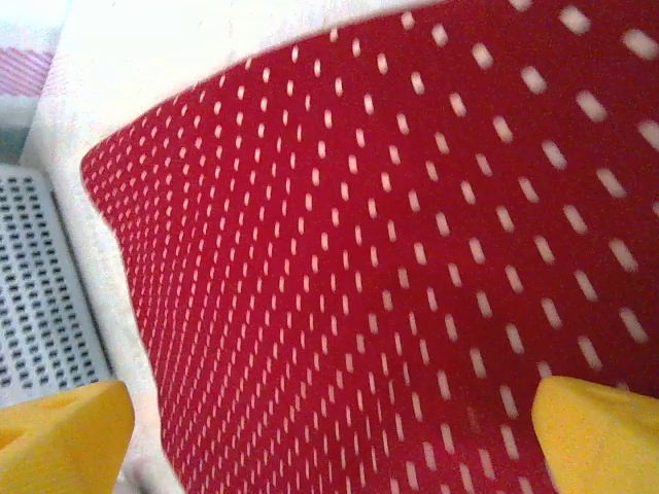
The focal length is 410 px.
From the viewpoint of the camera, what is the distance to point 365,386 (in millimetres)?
159

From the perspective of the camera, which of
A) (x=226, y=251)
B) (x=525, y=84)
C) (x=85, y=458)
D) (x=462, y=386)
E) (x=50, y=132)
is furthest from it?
(x=50, y=132)

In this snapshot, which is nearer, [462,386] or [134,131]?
[462,386]

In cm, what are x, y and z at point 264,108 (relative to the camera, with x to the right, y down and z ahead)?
(-2.5, -5.8, 16.6)

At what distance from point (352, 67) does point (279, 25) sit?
1.75 inches

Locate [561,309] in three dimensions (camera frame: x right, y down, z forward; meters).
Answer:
(0.062, 0.016, 0.104)

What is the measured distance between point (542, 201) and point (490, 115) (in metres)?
0.026

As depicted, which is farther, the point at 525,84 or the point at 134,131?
the point at 134,131

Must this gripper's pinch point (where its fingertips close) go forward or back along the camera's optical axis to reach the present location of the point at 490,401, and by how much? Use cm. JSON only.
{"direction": "forward", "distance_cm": 3.0}

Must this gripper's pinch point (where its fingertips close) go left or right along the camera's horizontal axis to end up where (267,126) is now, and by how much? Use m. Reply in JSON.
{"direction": "left", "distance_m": 0.025}

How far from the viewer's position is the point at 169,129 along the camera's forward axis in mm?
217

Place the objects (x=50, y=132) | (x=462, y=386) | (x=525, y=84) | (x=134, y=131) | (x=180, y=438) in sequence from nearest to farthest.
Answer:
(x=525, y=84)
(x=462, y=386)
(x=134, y=131)
(x=180, y=438)
(x=50, y=132)

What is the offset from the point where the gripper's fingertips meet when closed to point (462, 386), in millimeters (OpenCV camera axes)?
(43, 9, 36)

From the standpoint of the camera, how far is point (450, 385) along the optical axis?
132mm

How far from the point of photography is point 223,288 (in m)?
0.217

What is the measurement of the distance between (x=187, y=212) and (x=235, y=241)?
43 mm

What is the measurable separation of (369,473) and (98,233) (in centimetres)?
32.9

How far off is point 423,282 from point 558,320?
40mm

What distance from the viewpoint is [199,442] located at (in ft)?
0.900

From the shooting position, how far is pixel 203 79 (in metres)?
0.200

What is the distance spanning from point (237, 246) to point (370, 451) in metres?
0.110

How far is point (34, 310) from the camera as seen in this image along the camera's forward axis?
1.307 feet

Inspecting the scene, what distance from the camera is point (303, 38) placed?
14.5 cm

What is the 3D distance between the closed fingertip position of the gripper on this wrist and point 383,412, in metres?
0.071

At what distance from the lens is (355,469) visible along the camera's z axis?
0.570ft

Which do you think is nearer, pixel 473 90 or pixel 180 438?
pixel 473 90

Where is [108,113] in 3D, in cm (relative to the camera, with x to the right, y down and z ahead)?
(-15.9, -9.9, 29.5)
